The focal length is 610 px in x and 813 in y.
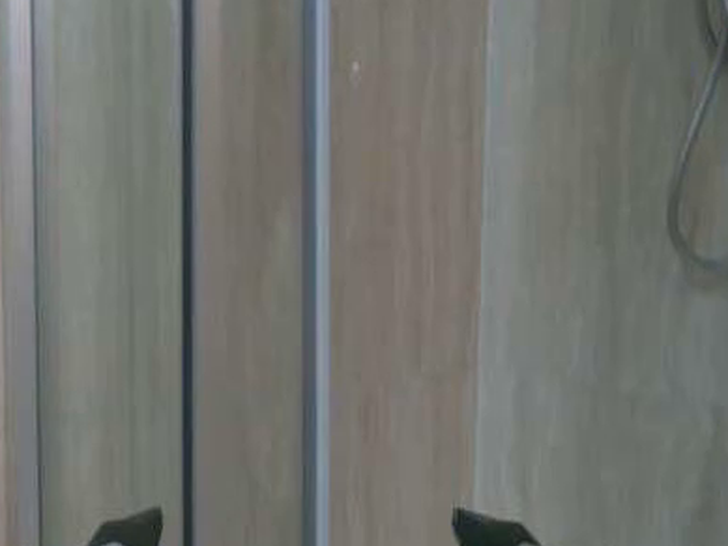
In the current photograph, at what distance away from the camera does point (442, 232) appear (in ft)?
3.899

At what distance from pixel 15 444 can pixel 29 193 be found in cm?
21.0

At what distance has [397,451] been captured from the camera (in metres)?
1.121

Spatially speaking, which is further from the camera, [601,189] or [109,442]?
[601,189]

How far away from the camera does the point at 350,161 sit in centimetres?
102.4

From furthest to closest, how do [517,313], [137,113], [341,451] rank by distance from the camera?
[517,313], [341,451], [137,113]

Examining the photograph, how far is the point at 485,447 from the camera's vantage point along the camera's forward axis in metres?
1.183

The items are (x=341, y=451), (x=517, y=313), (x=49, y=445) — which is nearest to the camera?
(x=49, y=445)

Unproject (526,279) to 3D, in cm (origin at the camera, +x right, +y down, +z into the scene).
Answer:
(28.6, 1.0, 114.1)

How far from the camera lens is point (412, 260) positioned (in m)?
1.134

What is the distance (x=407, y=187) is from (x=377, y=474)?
0.388m

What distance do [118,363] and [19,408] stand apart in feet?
0.417

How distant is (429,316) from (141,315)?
0.587m

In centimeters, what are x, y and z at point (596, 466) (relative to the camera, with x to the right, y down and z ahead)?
(37.6, 24.0, 104.4)

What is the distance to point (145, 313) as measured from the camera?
0.748 metres

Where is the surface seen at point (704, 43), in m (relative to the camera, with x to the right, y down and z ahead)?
(0.483, -0.245, 0.965)

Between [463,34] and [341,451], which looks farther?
[463,34]

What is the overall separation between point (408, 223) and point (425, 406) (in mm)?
264

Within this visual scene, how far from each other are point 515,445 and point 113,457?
0.727 metres

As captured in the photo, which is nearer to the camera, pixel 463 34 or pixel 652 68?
pixel 652 68

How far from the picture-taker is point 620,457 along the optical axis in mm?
1021

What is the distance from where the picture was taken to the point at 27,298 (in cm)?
62.7

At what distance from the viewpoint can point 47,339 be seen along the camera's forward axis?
25.48 inches
